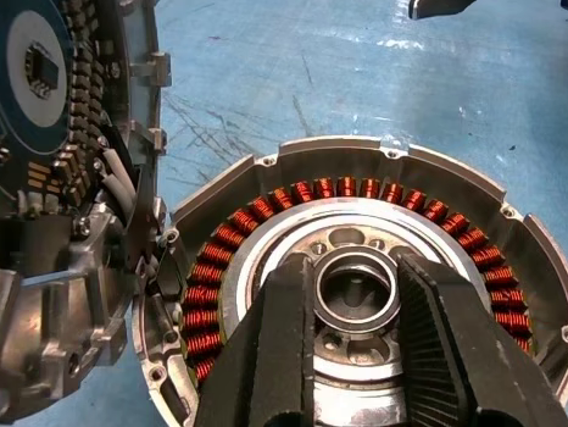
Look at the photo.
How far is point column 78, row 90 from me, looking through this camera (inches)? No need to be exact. 3
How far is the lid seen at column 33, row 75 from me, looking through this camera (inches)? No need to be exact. 3
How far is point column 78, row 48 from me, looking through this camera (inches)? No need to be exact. 3
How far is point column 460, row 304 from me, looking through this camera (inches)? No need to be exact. 3
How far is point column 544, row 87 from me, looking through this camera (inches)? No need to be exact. 8
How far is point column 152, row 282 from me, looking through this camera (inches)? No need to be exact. 4
